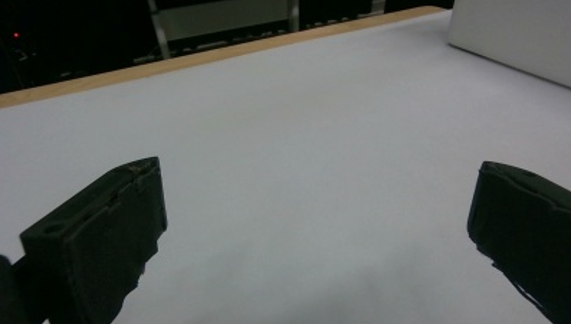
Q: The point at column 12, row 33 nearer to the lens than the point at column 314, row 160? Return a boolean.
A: False
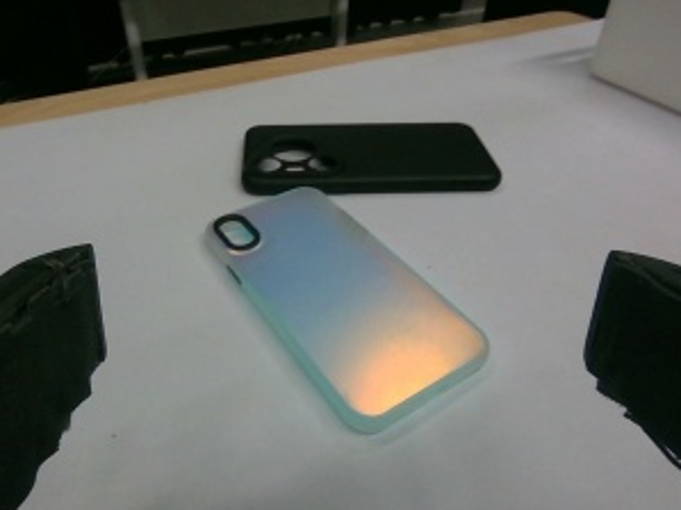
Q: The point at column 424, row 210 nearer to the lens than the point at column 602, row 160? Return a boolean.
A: True
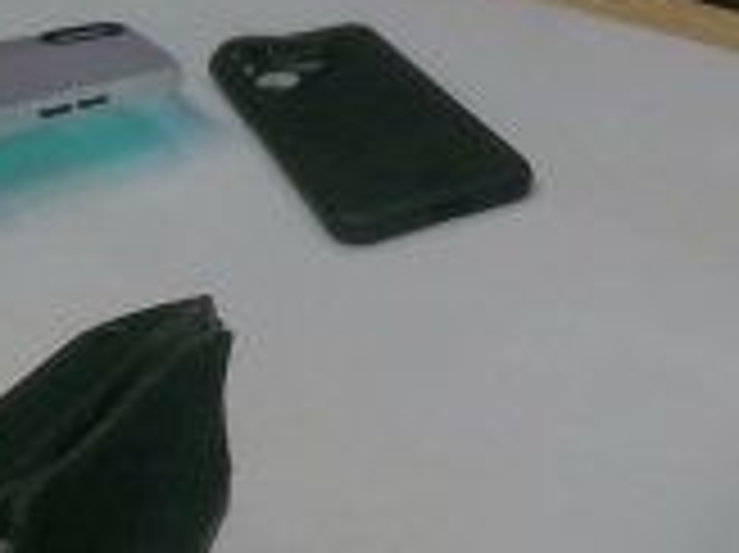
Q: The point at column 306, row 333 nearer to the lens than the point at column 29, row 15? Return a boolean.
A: True
